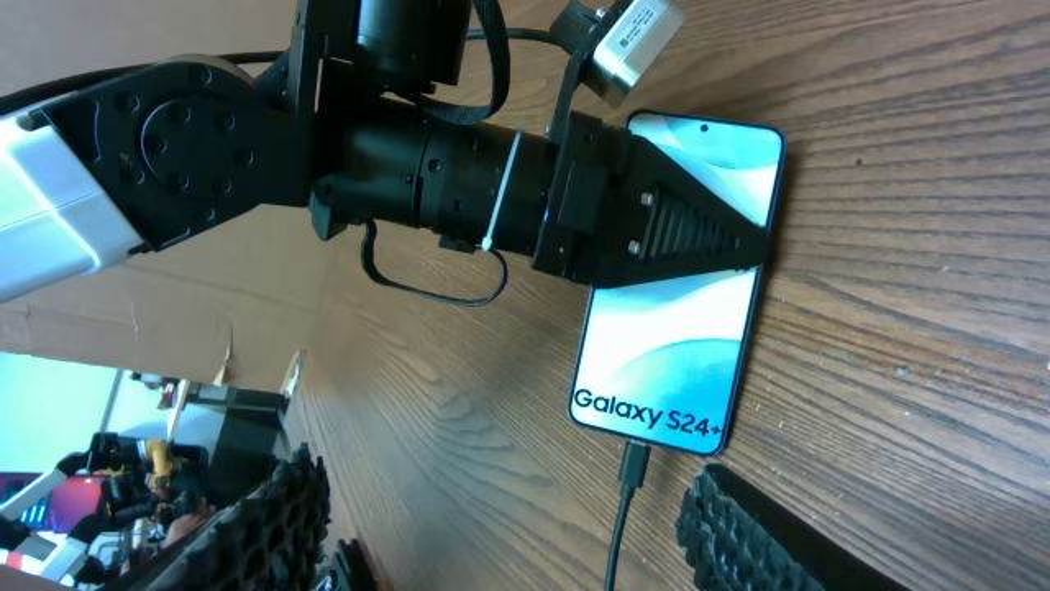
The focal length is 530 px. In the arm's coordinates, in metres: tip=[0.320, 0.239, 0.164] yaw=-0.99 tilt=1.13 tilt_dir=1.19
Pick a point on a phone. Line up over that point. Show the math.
Phone: pixel (665, 339)
Spot straight below the gripper: (883, 507)
Offset right in the picture ≈ -0.069 m
Offset up in the picture ≈ 0.077 m
Picture right, in the arm's axes = (cos(yaw), sin(yaw)) = (cos(-0.99), sin(-0.99)) = (0.549, -0.836)
Picture up, in the arm's axes = (-sin(yaw), cos(yaw)) = (0.836, 0.549)
Move = offset right × picture right + offset up × picture up = -0.069 × (0.549, -0.836) + 0.077 × (0.836, 0.549) = (0.026, 0.100) m
Target = tip + move = (0.320, 0.239) + (0.026, 0.100) = (0.346, 0.339) m
Distance to move = √(0.026² + 0.100²) = 0.103 m
Already lined up (within 0.02 m)? 0.103 ≥ 0.02, so no
